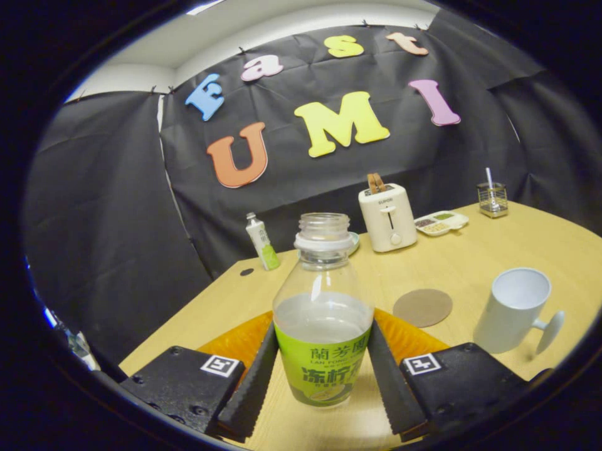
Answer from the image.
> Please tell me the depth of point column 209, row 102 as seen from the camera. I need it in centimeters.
Somewhere near 81.8 cm.
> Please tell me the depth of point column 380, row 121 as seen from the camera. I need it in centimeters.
Somewhere near 66.8 cm.
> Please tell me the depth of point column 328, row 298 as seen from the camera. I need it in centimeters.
Somewhere near 10.2 cm.
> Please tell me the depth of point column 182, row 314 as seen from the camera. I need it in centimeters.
Somewhere near 47.5 cm.
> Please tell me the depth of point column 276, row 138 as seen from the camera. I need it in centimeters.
Somewhere near 79.2 cm.
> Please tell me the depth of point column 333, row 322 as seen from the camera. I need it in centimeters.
Somewhere near 9.5 cm.
